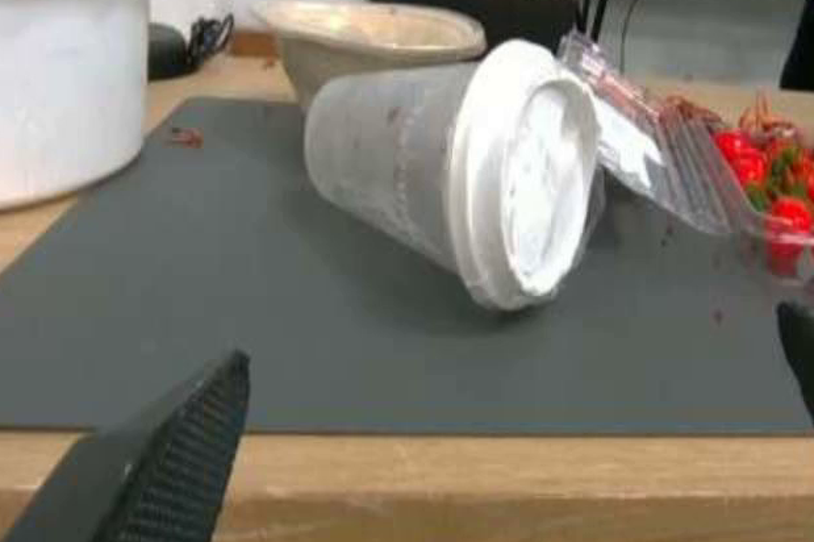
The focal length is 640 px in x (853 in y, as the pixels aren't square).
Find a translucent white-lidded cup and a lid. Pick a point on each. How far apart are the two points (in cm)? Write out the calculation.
Translucent white-lidded cup: at (467, 162), depth ≈ 24.7 cm
Lid: at (524, 136), depth ≈ 26.0 cm
Gap across the image ≈ 2.5 cm
Depth gap = 26.0 − 24.7 = 1.3 cm
Distance = √(gap across the image² + depth gap²) = √(2.5² + 1.3²) = 2.8 cm
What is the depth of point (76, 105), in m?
0.359
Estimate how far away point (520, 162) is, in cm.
26.0
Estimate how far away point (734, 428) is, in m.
0.246
